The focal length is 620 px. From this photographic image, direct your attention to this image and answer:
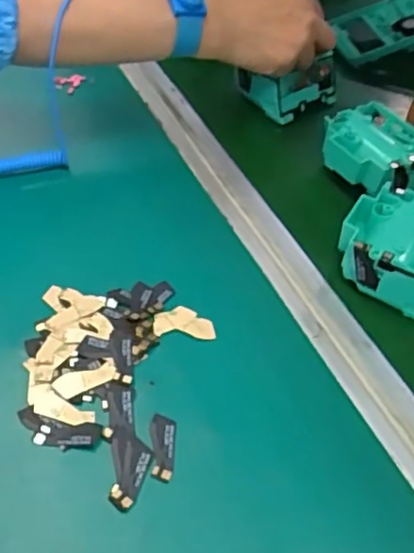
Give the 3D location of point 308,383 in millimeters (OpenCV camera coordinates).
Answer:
(58, 63, 367)

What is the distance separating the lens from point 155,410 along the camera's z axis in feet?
1.118

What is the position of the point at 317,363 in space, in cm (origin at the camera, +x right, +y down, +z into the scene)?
(6.5, 5.3, 37.8)

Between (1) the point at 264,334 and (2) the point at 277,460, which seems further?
(1) the point at 264,334

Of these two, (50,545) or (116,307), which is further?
(116,307)

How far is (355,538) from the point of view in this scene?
306mm

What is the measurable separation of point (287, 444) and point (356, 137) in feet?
0.864

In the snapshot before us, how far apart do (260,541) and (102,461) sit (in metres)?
0.088

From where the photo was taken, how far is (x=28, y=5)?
0.414 metres

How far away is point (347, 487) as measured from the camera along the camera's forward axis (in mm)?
324

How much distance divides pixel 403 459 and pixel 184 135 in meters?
0.320

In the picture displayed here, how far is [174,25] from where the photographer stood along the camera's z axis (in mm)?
461

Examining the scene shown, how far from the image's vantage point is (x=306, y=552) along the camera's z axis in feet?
0.975

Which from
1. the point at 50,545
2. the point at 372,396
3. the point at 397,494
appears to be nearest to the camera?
the point at 50,545

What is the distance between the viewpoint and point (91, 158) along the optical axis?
49.8 cm

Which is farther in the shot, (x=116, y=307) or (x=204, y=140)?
(x=204, y=140)

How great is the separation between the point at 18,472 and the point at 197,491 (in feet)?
0.306

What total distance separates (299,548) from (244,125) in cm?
41.2

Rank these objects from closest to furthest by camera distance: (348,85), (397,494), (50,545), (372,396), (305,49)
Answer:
1. (50,545)
2. (397,494)
3. (372,396)
4. (305,49)
5. (348,85)

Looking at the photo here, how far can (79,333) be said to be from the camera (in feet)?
1.201

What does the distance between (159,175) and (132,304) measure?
0.449 feet

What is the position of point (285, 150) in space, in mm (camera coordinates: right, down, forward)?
(68, -113, 568)

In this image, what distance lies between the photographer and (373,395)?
1.204ft
